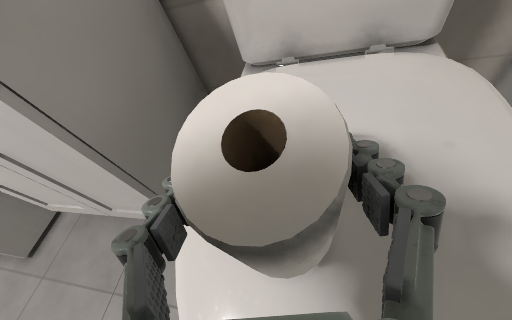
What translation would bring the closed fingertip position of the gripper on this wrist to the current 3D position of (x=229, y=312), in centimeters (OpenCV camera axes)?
(-3.0, 12.7, 4.0)

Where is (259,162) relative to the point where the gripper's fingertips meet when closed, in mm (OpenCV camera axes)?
(-5, -3, 12)

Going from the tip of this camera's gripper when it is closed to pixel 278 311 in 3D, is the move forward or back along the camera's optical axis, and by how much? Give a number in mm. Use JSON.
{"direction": "forward", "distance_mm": 31}

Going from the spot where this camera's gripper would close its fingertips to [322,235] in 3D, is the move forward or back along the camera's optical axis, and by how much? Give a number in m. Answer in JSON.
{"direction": "back", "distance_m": 0.052}

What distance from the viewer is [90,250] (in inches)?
31.67

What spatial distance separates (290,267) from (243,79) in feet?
0.373

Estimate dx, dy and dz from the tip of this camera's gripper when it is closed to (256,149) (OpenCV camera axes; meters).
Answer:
(-0.007, -0.012, -0.001)

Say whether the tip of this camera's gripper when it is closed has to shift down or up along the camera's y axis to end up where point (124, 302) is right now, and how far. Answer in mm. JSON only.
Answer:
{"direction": "down", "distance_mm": 44}

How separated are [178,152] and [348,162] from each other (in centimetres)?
8.3

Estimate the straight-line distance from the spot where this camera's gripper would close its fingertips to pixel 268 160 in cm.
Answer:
1.4

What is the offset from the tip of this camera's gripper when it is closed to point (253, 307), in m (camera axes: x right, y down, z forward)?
(-0.010, 0.121, 0.037)

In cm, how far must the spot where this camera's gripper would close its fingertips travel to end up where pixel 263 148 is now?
1.3

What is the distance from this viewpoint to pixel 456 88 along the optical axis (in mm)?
263

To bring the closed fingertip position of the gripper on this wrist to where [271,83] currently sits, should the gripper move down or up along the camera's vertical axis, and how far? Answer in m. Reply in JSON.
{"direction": "up", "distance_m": 0.050}

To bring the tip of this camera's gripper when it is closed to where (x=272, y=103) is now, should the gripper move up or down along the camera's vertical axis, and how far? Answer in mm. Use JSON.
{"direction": "up", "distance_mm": 36}

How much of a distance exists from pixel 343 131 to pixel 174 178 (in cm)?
8.2

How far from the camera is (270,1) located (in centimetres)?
35.8

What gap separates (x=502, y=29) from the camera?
0.489 m

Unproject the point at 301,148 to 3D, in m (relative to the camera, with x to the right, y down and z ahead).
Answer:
(0.021, -0.005, 0.099)

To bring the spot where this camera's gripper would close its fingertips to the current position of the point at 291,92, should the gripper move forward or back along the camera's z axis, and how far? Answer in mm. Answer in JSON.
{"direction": "back", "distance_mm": 29}
